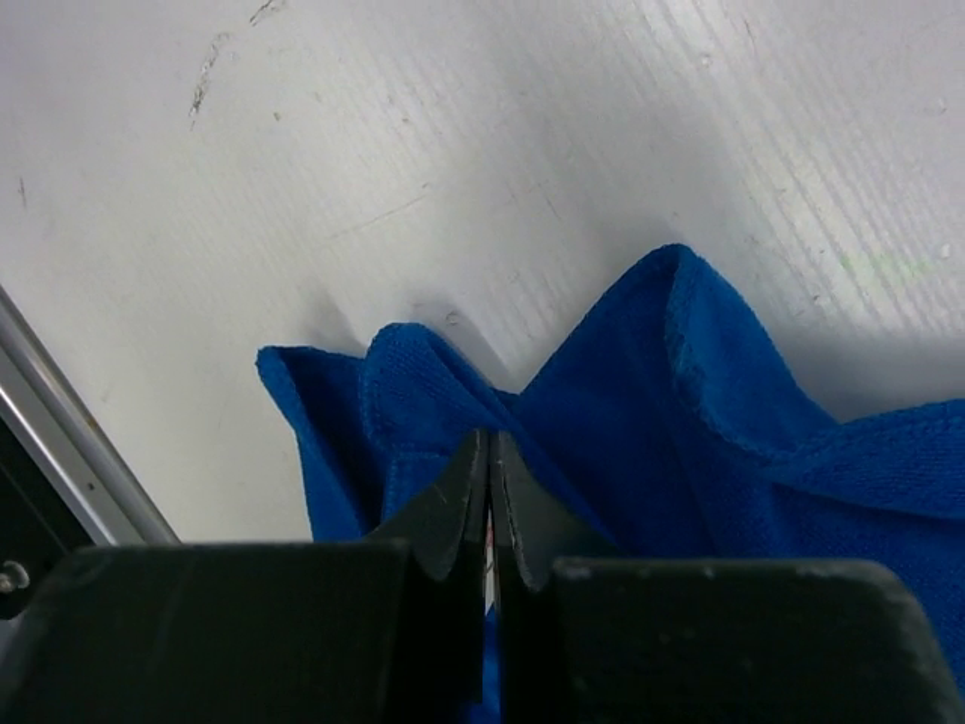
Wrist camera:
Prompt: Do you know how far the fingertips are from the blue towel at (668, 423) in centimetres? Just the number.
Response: 4.5

